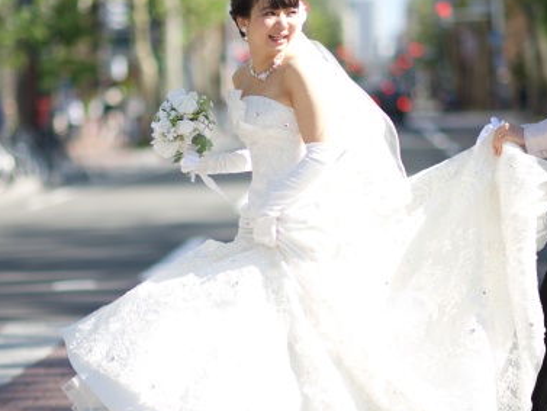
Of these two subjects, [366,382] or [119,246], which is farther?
[119,246]

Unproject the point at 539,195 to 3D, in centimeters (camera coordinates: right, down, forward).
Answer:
(96, -4, 494)

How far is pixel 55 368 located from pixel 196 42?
186 feet

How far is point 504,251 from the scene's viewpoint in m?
4.96

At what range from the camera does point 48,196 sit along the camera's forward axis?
23520mm

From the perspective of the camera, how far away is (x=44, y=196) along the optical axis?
77.3ft

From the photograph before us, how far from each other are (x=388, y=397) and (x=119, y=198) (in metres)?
17.9

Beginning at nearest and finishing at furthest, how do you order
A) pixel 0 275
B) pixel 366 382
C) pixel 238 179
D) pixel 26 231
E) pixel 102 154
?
pixel 366 382, pixel 0 275, pixel 26 231, pixel 238 179, pixel 102 154

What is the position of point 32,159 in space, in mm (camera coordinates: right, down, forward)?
(-4596, -886, 25808)

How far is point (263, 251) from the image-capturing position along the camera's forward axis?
15.7 feet

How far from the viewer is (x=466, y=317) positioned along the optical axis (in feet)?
16.2

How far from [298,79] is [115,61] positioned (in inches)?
1978

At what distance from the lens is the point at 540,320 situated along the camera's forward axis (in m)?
4.88

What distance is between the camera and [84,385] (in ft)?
15.4

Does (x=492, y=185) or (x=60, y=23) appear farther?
(x=60, y=23)

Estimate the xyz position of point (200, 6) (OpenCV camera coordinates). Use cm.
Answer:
(-252, -689, 4701)

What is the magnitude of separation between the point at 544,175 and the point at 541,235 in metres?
0.25

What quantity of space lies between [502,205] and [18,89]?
42894 mm

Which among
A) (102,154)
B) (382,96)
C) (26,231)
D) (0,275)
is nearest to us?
(0,275)

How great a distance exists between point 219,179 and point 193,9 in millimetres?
21076

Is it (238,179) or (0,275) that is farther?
(238,179)

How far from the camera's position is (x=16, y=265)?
43.9 ft

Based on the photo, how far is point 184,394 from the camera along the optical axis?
4.54 meters
